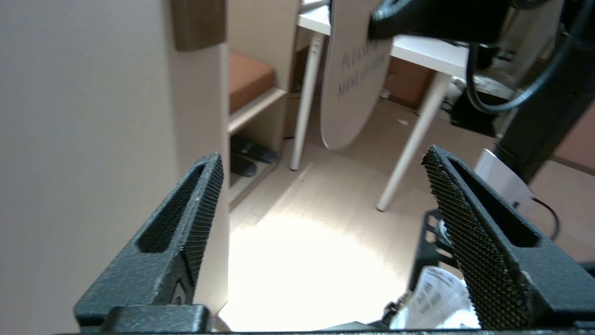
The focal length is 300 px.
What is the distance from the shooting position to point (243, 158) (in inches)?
55.00

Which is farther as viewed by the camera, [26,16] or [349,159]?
[349,159]

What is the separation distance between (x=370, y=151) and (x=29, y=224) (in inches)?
62.00

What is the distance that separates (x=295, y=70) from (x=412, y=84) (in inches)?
42.21

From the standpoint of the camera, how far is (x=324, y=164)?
5.181 ft

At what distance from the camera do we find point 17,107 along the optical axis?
10.42 inches

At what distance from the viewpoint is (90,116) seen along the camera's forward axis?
1.058 ft

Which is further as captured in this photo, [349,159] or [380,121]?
[380,121]

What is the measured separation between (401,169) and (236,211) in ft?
2.30

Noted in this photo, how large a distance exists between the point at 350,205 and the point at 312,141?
475 mm

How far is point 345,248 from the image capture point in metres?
1.24

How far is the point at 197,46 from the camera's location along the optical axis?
0.38 metres

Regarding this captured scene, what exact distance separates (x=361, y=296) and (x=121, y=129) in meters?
0.99

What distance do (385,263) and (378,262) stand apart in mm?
30

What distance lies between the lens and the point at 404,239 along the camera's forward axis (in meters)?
1.32

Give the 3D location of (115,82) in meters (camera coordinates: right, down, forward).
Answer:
(-0.198, -0.100, 0.328)

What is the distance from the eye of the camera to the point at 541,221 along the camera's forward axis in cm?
155.5

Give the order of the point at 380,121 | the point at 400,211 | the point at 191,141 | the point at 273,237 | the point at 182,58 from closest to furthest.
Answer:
the point at 182,58 → the point at 191,141 → the point at 273,237 → the point at 400,211 → the point at 380,121

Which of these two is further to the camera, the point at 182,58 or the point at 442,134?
the point at 442,134

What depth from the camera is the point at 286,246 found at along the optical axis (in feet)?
3.93

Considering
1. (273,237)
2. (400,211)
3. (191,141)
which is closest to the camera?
(191,141)

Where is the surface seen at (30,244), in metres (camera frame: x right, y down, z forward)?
(-0.296, 0.078, 0.334)

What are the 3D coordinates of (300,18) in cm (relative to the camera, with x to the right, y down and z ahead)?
(1.1, -52.9, 102.6)
